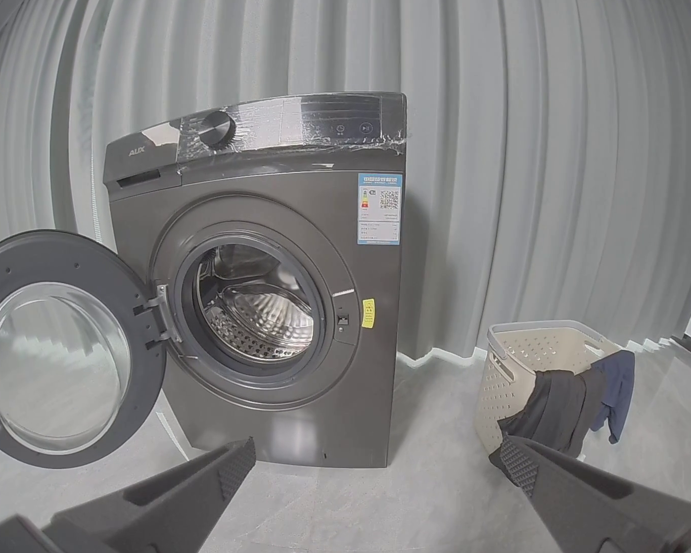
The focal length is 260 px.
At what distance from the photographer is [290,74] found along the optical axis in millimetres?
865

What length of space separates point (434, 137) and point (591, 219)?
0.80 m

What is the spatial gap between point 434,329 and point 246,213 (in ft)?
3.12

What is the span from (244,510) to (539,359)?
3.172 ft

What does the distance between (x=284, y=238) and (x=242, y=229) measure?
78 millimetres

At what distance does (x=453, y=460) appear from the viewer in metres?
0.59

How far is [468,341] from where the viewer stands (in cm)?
104.5

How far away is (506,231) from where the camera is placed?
3.090ft

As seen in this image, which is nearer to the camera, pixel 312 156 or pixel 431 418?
pixel 312 156

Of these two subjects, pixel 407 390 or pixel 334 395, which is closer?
pixel 334 395

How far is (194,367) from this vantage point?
0.54m

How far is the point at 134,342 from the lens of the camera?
1.428 ft

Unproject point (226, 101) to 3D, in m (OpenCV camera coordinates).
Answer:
(-0.458, -0.668, 0.871)

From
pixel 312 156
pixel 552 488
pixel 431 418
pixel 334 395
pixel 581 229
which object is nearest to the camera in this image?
pixel 552 488

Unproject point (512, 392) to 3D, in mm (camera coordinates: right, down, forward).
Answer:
(395, 269, 507)

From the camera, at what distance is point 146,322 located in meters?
0.45

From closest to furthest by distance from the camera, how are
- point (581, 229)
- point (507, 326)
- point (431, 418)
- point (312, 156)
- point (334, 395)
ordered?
1. point (312, 156)
2. point (334, 395)
3. point (507, 326)
4. point (431, 418)
5. point (581, 229)

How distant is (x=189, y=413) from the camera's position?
0.59 metres

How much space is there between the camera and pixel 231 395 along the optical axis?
0.55 meters

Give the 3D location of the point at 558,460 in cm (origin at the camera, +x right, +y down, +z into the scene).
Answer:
(6.8, 5.8, 5.4)

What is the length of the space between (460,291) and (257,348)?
810 millimetres

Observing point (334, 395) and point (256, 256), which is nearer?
point (334, 395)

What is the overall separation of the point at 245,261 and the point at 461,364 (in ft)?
3.16
